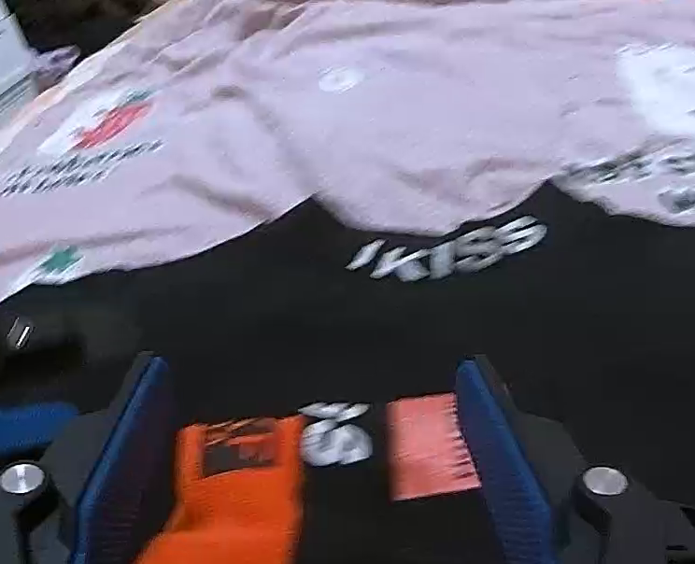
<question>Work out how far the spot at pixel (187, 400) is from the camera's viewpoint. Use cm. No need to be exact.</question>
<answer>24 centimetres.</answer>
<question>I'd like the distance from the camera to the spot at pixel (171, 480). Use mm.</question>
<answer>205 millimetres.</answer>
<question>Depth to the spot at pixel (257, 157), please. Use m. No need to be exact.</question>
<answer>0.39 metres.</answer>
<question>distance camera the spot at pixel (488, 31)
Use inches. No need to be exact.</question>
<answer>18 inches.</answer>
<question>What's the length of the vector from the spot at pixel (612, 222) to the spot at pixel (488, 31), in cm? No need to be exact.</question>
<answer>28 centimetres.</answer>
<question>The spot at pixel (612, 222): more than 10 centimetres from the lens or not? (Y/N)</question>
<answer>Y.</answer>
